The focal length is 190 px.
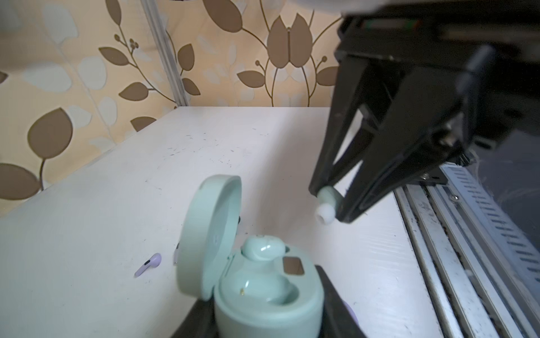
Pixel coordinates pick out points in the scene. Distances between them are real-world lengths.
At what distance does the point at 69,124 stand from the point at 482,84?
0.71 m

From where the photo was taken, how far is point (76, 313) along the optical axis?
21.8 centimetres

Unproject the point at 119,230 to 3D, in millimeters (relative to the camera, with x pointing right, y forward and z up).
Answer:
(-244, 306, -94)

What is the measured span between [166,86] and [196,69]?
13.7cm

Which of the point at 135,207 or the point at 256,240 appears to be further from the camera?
the point at 135,207

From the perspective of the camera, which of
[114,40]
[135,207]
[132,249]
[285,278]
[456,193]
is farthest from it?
[114,40]

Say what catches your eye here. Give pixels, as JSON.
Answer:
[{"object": "mint charging case", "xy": [263, 295]}]

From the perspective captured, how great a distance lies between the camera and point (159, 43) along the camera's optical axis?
69.4 cm

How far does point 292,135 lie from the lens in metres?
0.50

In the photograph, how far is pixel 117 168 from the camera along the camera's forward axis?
1.495ft

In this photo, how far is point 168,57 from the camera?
2.375 ft

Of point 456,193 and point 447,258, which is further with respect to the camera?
point 456,193

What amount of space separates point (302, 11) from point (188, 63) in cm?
45.9

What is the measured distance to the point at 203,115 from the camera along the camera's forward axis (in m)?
0.67

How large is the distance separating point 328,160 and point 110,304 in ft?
0.96

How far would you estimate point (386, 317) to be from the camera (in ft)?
0.62

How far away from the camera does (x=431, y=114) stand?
75 mm

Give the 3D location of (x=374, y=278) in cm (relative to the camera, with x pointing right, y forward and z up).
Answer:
(12.2, 21.9, -11.9)
